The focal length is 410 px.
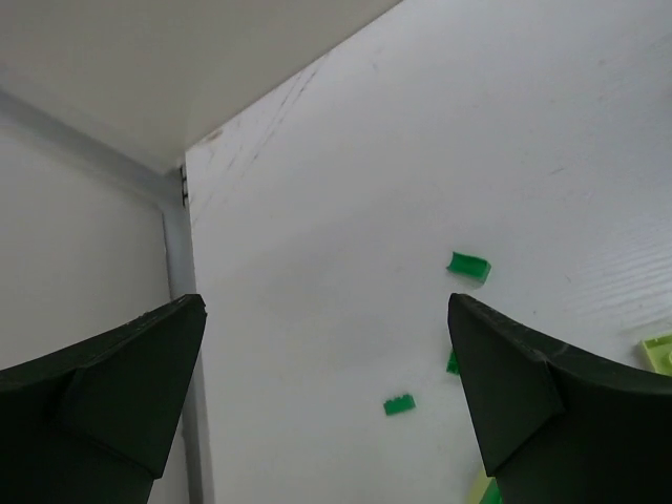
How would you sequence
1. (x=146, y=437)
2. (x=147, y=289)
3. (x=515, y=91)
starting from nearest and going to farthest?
1. (x=146, y=437)
2. (x=515, y=91)
3. (x=147, y=289)

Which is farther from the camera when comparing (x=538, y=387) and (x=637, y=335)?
(x=637, y=335)

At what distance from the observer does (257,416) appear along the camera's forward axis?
0.397m

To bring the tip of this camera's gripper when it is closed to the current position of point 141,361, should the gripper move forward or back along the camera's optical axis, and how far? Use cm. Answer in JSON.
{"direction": "back", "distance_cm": 4.3}

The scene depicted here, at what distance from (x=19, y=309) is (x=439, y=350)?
0.399 metres

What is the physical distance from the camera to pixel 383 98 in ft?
1.419

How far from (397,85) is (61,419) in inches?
16.75

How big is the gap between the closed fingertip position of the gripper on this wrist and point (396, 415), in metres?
0.220

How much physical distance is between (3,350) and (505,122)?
0.494 m

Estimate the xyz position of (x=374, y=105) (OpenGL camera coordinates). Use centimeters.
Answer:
(3.8, 16.2, -43.6)

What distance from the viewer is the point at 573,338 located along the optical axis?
0.286 metres

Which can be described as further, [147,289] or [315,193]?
[147,289]

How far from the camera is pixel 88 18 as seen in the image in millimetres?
406

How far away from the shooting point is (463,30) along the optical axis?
40.7cm

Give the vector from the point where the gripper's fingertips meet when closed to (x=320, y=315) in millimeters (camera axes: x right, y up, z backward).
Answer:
(-12, -39, -245)

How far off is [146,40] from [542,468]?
0.514m

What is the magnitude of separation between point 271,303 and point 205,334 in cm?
9.6

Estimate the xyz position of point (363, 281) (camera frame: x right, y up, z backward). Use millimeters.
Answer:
(23, -22, -382)

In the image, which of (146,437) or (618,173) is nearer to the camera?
(146,437)

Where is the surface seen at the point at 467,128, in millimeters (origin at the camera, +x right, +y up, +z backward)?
(118, 118, -374)

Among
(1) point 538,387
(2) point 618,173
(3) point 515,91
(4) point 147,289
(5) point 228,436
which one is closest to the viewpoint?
(1) point 538,387

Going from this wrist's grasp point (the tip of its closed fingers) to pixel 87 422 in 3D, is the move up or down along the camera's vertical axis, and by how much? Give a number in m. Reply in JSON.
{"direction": "down", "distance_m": 0.018}

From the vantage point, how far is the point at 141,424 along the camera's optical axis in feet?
0.347

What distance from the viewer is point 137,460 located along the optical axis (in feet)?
0.341

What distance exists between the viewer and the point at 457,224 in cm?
35.3

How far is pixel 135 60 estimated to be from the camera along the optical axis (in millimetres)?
454

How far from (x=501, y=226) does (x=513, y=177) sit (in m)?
0.043
